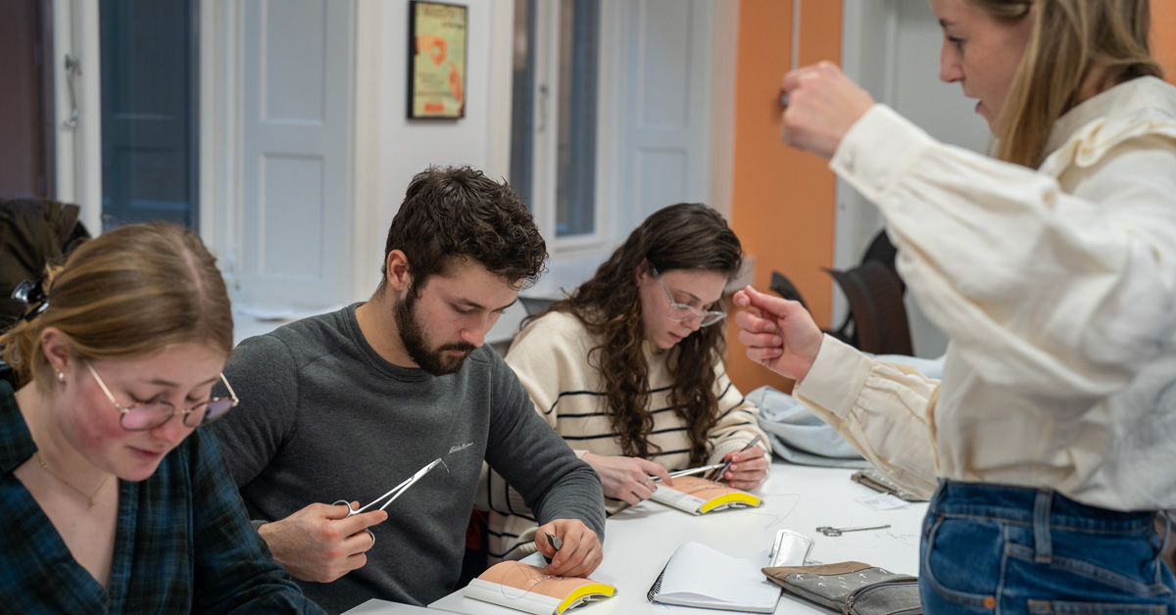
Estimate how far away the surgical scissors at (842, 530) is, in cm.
204.3
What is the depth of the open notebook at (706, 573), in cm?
167.5
